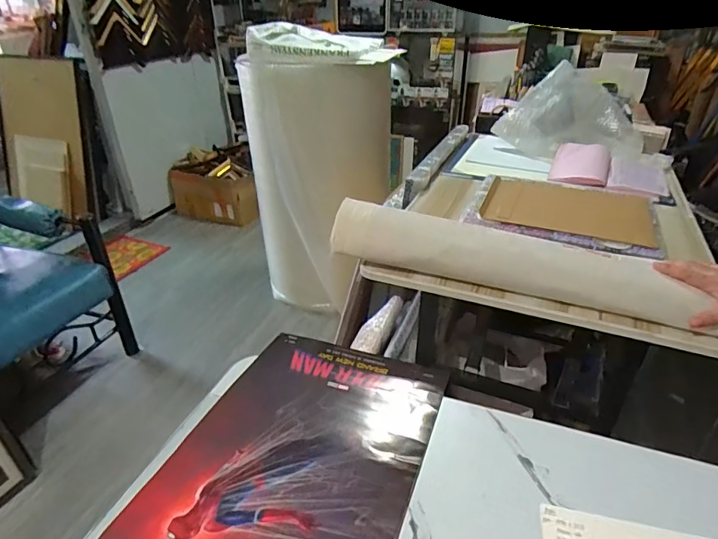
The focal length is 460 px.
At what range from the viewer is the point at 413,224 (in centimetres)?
75.5

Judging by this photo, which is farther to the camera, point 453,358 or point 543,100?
point 543,100

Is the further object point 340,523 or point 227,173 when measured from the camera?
point 227,173

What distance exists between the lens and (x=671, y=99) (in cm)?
228.4

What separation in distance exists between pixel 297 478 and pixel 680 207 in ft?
3.38

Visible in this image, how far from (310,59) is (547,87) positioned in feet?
2.44

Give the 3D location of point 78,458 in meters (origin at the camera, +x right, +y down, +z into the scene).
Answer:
(-0.795, 0.536, 1.315)

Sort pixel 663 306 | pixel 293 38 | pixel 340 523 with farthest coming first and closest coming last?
pixel 293 38, pixel 663 306, pixel 340 523

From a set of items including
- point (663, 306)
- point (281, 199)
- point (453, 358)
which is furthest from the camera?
point (281, 199)

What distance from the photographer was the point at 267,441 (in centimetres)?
61.6

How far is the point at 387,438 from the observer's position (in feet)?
2.04

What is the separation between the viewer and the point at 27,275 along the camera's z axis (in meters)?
1.51

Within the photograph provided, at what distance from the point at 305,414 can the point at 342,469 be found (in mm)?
103

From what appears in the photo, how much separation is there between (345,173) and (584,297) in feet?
3.94

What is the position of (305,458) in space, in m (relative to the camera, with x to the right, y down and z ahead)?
(-0.068, 0.240, 0.589)

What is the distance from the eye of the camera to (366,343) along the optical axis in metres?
1.06

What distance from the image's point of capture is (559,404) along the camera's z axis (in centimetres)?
88.6

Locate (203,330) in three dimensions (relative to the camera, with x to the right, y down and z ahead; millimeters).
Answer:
(-626, 244, 1862)

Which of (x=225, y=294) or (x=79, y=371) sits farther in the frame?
(x=225, y=294)

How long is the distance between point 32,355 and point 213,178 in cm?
151.7

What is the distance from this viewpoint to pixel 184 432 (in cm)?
64.0

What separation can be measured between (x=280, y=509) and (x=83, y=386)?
1.39m

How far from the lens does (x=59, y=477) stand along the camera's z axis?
1274 millimetres
